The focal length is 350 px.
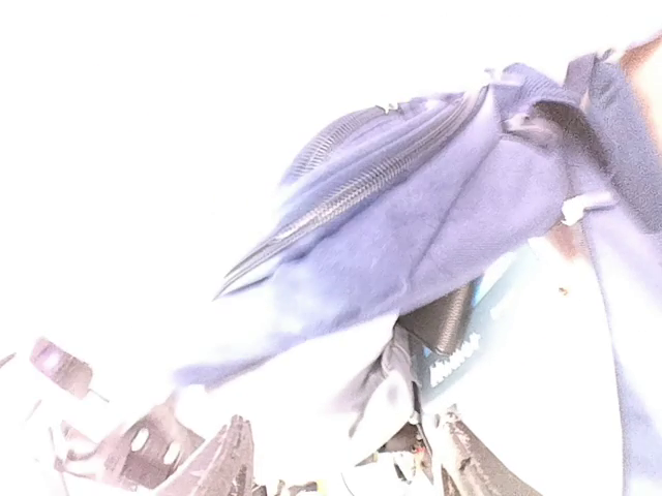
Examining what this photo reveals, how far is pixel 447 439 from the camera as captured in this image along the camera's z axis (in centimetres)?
7.8

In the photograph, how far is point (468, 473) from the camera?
0.205 ft
